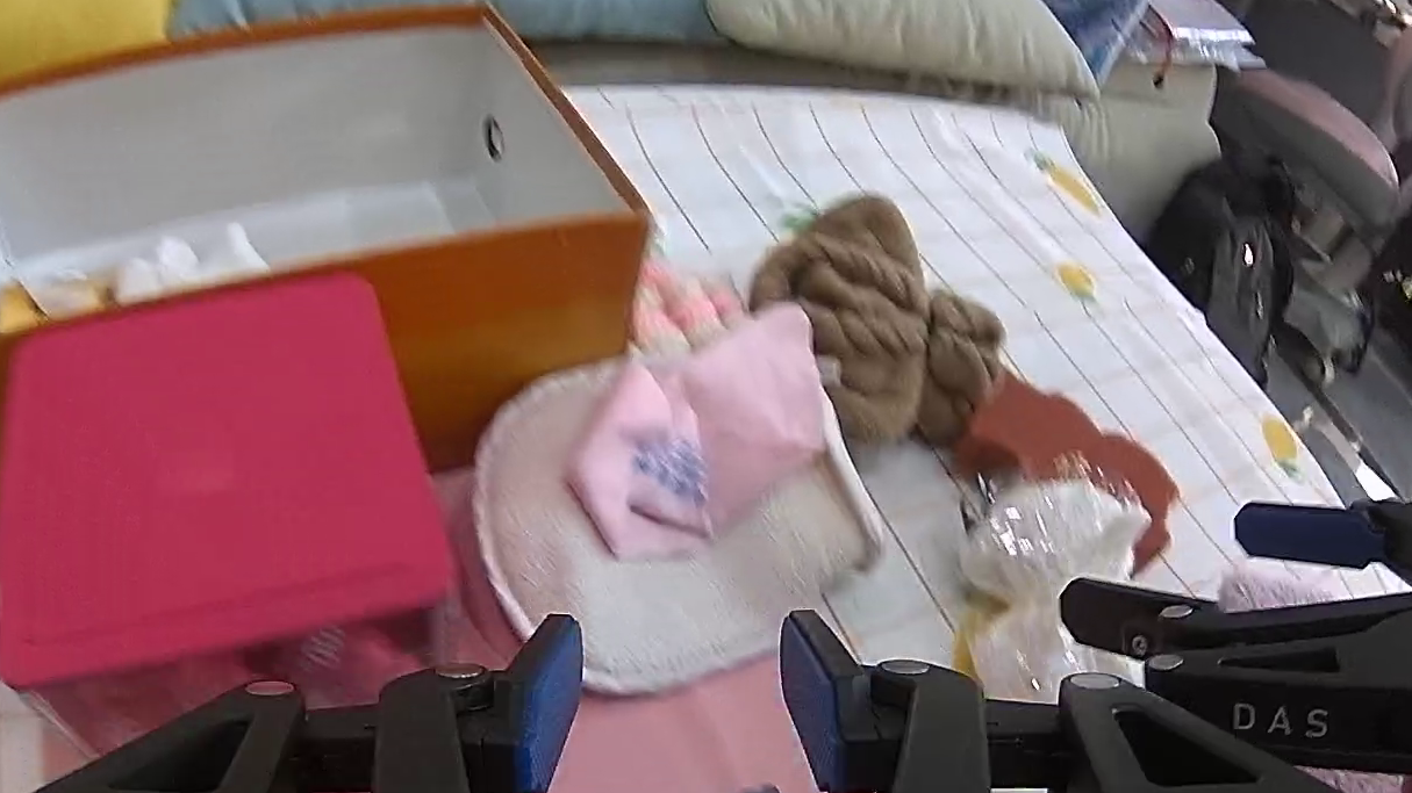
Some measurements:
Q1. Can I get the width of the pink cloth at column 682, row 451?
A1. Roughly 2.7 inches.

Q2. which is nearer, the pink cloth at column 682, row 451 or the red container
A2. The red container.

